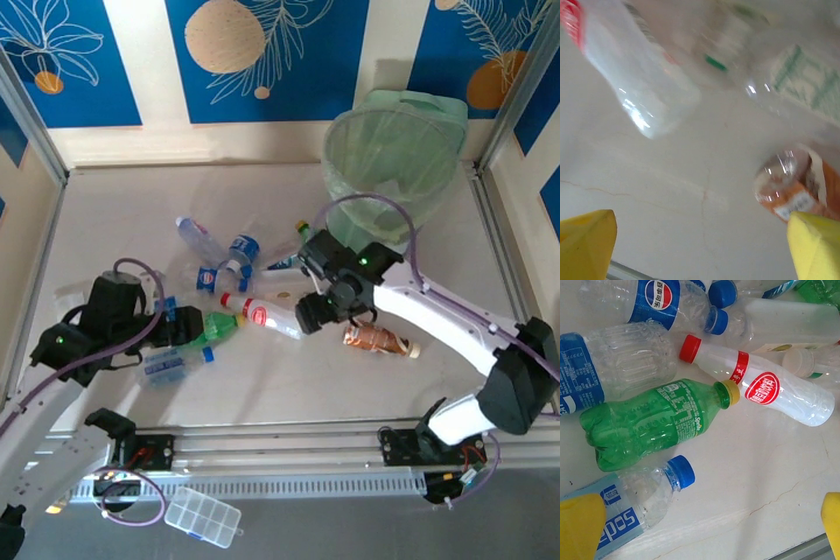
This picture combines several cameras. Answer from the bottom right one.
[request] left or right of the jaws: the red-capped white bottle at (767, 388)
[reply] Right, as far as I can tell.
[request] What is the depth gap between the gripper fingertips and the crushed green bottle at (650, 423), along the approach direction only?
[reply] About 10.8 centimeters, forward only.
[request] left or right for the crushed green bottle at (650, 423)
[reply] Left!
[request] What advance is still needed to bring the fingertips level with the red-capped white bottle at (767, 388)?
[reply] Still 18.7 centimeters.
